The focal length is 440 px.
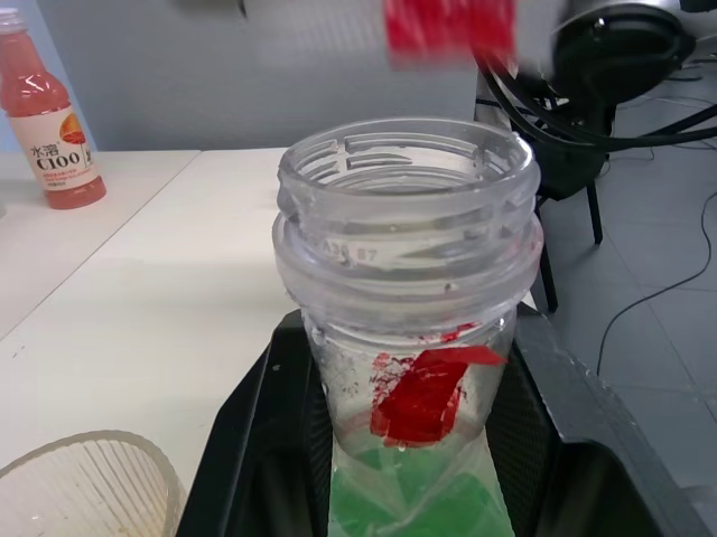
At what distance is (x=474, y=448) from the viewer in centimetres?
7.4

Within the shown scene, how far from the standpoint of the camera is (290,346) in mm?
71

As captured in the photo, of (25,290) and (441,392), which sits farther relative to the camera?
(25,290)

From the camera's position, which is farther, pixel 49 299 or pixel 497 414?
pixel 49 299

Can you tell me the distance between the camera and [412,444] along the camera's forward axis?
6.8cm

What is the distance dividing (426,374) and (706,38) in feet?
0.88

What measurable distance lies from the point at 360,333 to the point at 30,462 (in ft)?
0.47

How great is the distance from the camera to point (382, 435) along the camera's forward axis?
0.223 feet

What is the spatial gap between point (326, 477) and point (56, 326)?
0.35m

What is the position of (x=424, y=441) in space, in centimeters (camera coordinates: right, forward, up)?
(1.0, 6.7, -2.7)

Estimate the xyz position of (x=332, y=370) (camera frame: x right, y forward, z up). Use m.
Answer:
(-0.004, 0.066, -0.016)

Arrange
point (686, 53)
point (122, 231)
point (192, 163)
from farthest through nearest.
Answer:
point (192, 163) > point (122, 231) > point (686, 53)

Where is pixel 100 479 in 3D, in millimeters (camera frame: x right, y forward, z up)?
(-87, 147, -73)

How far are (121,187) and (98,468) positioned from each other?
1.578 ft

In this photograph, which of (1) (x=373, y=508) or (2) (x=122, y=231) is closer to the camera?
(1) (x=373, y=508)

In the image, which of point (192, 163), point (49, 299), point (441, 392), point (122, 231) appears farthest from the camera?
point (192, 163)

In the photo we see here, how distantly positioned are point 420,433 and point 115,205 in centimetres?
53.4

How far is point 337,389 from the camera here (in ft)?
0.22

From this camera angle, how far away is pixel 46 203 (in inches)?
20.36

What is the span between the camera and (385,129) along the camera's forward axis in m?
0.07

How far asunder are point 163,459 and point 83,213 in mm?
443

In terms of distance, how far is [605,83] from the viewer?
24.2 cm

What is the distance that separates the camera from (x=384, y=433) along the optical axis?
67mm
